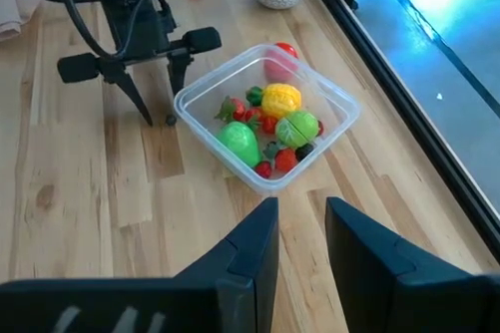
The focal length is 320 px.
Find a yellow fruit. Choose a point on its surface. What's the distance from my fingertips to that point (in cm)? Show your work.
Where the fingertips would meet: at (302, 211), depth ~ 10.9 cm
Yellow fruit: at (281, 95), depth ~ 41.5 cm
Forward = object depth - fingertip depth = 41.5 - 10.9 = 30.6 cm
Right of the fingertips ~ 0.3 cm
Down from the fingertips ~ -9.7 cm
Distance = sqrt(forward**2 + right**2 + down**2) = sqrt(30.6**2 + 0.3**2 + (-9.7)**2) = 32.1 cm
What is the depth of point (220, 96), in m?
0.43
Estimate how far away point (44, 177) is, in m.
0.37
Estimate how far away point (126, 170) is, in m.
0.39
